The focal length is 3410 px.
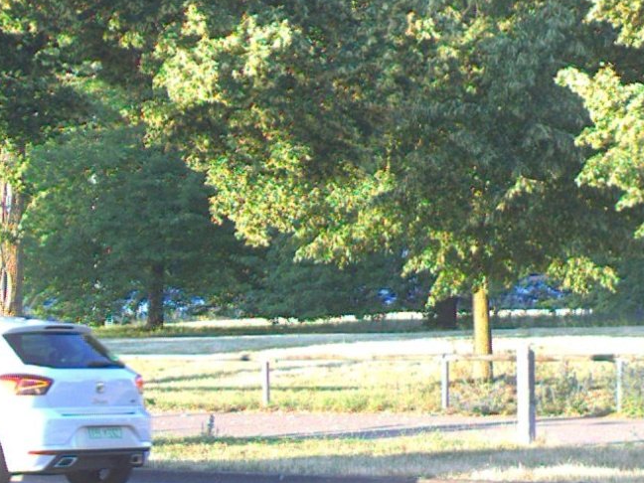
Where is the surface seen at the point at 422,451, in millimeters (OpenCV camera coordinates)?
(942, 1944, 31672)

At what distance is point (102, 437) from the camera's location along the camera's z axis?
25492 mm

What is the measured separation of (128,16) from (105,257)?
44856mm

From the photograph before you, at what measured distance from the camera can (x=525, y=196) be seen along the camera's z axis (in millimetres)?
37943

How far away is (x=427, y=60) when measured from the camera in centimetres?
3334

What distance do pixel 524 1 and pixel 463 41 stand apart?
530 cm

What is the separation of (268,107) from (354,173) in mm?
1144

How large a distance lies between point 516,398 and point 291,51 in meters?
7.42

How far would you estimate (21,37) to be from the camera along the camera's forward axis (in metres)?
33.4

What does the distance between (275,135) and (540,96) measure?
5.22m

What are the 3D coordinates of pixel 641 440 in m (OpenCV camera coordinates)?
(3.08, 1.91, 32.85)

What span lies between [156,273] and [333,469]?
49.7 meters

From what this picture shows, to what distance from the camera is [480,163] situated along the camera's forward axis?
126 ft

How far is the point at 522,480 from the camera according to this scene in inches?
1070

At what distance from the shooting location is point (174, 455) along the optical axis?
26113 mm

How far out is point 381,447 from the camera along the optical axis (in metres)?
32.3

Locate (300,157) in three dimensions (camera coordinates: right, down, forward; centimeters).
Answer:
(-22, -84, 3425)

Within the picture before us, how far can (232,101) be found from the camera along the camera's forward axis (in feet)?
106
